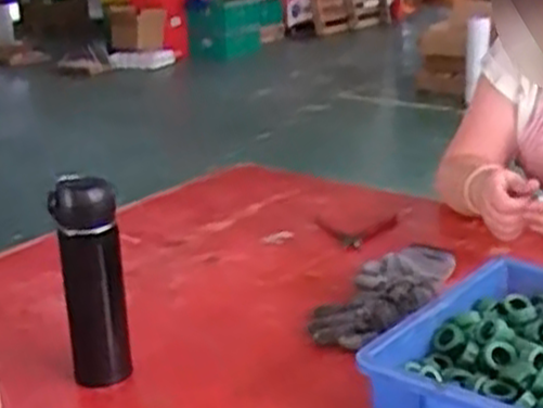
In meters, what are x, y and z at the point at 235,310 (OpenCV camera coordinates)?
(-0.044, 0.130, 1.046)

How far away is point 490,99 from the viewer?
1358 millimetres

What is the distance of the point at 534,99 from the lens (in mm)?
1359

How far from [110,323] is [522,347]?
15.89 inches

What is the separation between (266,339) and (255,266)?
0.20 meters

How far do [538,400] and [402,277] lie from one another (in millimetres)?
365

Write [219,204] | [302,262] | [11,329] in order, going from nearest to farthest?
[11,329] < [302,262] < [219,204]

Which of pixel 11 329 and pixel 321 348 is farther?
pixel 11 329

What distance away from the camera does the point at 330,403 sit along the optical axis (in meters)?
0.83

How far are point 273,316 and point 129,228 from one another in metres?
0.33

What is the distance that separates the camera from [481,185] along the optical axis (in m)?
1.16

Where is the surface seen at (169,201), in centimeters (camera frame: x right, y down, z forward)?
(-17.2, -0.5, 144.6)

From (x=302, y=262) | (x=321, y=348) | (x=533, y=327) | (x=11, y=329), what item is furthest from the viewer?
(x=302, y=262)

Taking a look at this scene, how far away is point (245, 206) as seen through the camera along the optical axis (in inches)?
54.64

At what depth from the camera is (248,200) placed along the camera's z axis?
4.654 feet

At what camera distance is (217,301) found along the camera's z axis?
1.07 metres

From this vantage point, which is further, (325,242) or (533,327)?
(325,242)

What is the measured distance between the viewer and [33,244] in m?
1.26

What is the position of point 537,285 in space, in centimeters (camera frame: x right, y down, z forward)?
(29.9, 9.2, 96.7)

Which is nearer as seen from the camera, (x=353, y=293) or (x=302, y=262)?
(x=353, y=293)

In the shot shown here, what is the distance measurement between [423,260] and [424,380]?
36.3 centimetres

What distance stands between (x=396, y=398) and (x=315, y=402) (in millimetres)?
120

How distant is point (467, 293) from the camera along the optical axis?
894 millimetres
